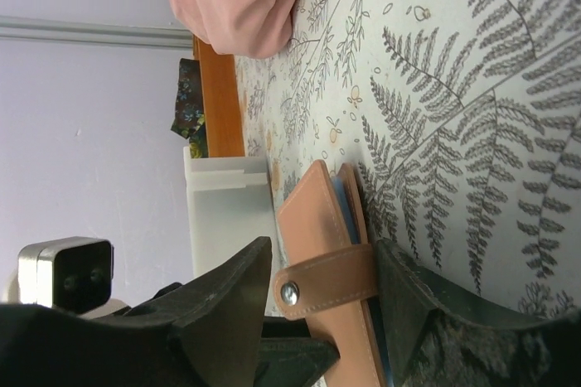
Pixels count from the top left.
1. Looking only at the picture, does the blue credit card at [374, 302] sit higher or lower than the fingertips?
The blue credit card at [374, 302] is lower in the picture.
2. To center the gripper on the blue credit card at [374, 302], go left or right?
Right, as far as I can tell.
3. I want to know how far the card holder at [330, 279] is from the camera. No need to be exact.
It's 0.14m away.
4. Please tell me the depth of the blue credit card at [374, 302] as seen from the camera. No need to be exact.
Close to 0.15m.
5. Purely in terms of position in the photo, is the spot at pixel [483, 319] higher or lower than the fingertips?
In the photo, the spot at pixel [483, 319] appears lower than the fingertips.
